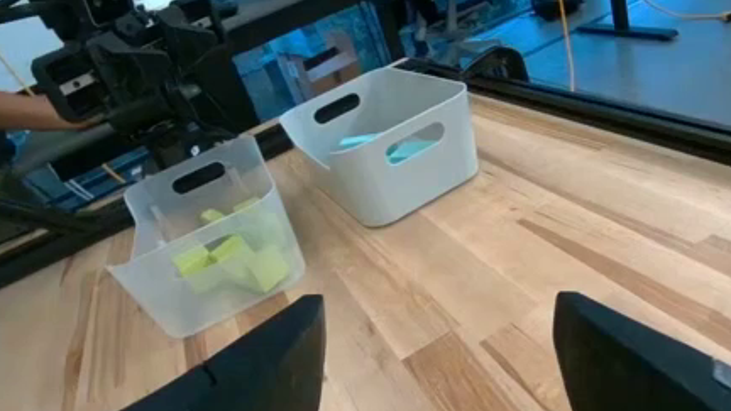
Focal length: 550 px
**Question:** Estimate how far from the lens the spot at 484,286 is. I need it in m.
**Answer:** 0.370 m

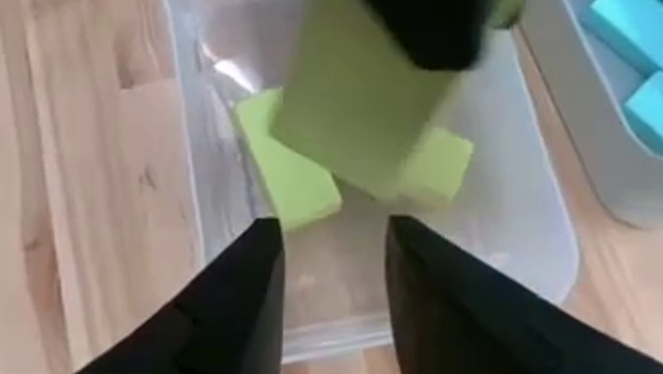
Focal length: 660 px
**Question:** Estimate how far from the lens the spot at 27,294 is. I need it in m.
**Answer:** 0.309 m

